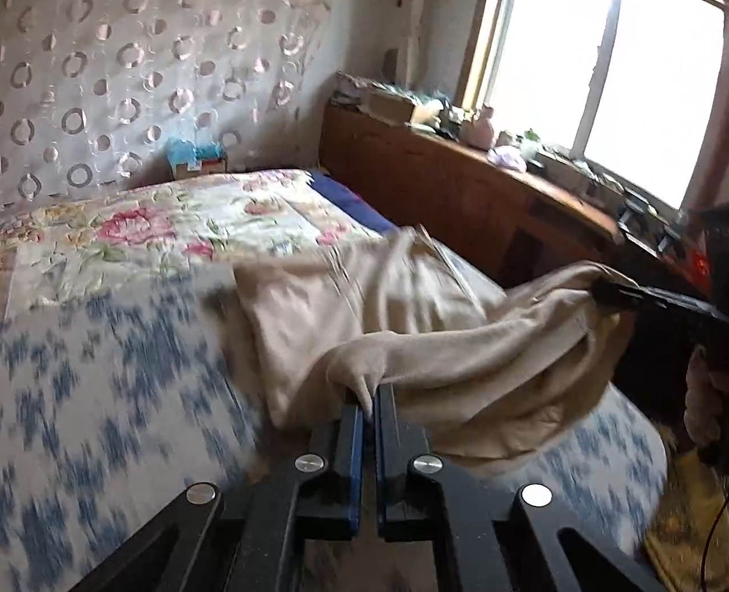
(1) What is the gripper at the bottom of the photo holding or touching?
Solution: A beige piece of cloth
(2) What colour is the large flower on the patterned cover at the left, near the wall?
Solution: The large flower is pink.
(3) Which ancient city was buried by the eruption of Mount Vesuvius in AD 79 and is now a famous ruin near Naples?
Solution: Pompeii was buried by the eruption of Mount Vesuvius.
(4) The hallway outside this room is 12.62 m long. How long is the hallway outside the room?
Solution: The hallway is 12.62 m long.
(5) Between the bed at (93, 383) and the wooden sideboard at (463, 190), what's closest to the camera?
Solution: the bed
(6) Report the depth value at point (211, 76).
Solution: 1.50 meters
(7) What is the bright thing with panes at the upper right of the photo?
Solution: It is a window.
